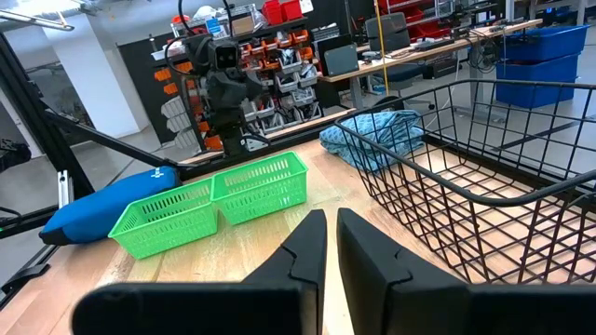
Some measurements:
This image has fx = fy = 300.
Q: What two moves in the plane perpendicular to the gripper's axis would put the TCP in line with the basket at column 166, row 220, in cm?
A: 20.1 cm left; 16.1 cm down
